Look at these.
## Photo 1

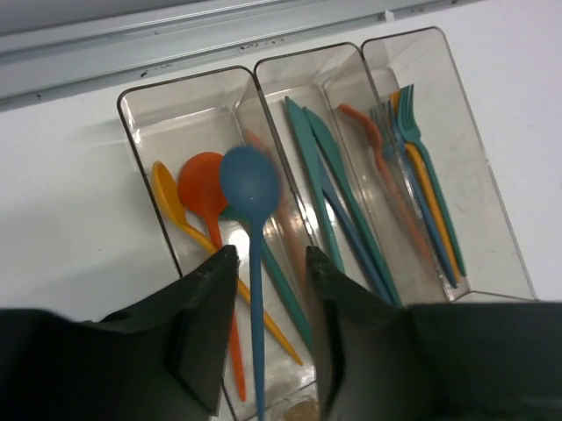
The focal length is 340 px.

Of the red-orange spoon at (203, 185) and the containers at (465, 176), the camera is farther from the containers.
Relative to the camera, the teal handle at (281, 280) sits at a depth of 25.2 cm.
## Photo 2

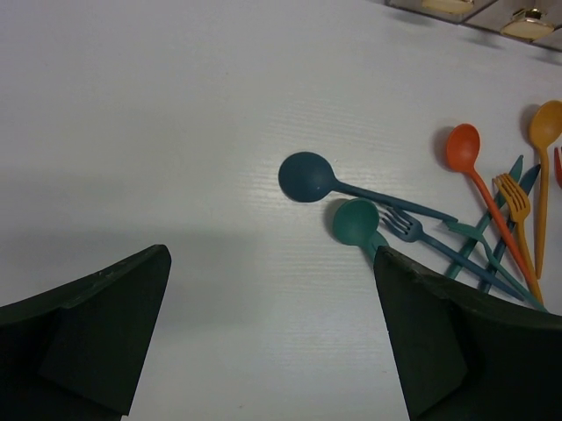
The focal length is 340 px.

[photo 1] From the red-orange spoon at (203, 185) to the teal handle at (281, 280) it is 8.9 cm.
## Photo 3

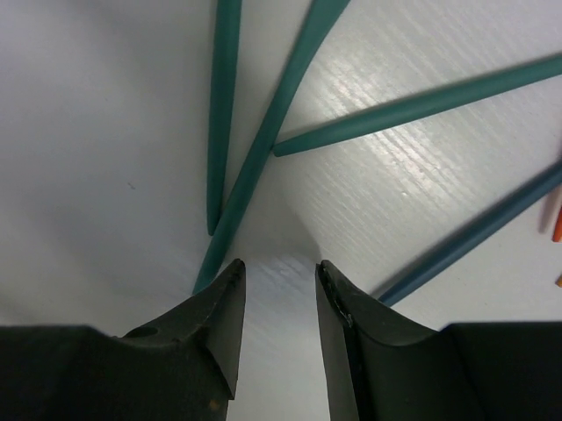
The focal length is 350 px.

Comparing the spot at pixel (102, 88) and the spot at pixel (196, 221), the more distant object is the spot at pixel (196, 221).
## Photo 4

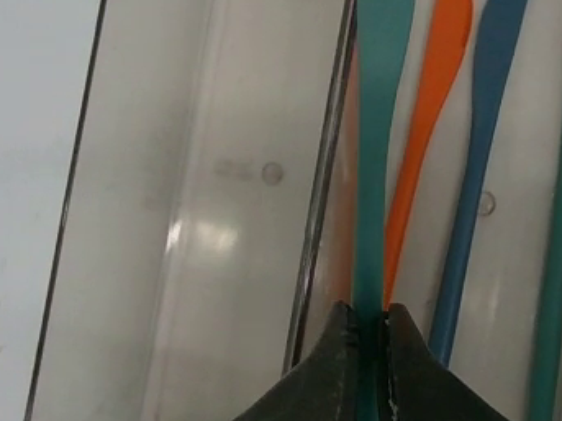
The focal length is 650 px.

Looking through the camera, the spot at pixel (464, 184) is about 21.3 cm away.
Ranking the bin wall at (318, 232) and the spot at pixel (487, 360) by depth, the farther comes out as the spot at pixel (487, 360).
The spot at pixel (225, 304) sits 24.4 cm from the camera.
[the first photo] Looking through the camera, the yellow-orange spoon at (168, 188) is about 21.2 cm away.
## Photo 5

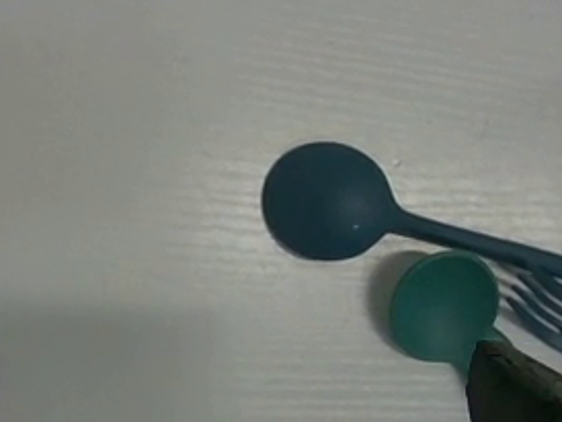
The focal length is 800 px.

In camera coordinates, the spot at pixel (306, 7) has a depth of 28.7 cm.
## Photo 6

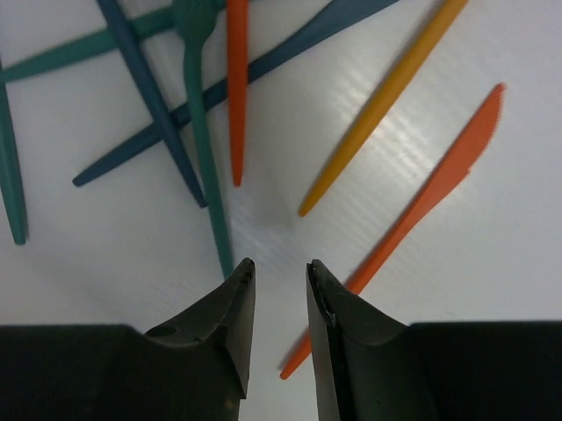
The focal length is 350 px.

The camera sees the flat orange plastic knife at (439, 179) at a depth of 16.0 cm.
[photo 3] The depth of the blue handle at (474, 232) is 14.8 cm.
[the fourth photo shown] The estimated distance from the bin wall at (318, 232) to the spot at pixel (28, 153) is 16.0 cm.
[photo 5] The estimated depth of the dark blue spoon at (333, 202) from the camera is 27.9 cm.
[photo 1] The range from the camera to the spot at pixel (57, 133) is 21.9 cm.
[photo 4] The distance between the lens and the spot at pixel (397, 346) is 11.1 cm.
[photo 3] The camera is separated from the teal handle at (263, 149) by 13.5 cm.
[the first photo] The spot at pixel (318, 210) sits 26.9 cm from the camera.
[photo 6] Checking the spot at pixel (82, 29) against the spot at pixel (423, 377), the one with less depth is the spot at pixel (423, 377).
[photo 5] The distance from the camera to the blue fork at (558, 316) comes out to 30.5 cm.
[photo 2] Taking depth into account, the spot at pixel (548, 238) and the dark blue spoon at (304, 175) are 26.6 cm apart.
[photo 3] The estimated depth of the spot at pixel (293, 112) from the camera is 13.1 cm.
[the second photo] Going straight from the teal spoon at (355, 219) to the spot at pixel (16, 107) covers 26.4 cm.
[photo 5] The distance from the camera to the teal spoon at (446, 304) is 28.5 cm.
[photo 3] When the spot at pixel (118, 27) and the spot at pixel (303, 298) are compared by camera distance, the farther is the spot at pixel (303, 298).
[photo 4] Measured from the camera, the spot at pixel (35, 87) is 28.4 cm away.
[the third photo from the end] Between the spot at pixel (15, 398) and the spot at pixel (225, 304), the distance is 9.9 cm.
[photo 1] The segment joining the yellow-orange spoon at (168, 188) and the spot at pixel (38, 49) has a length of 13.6 cm.
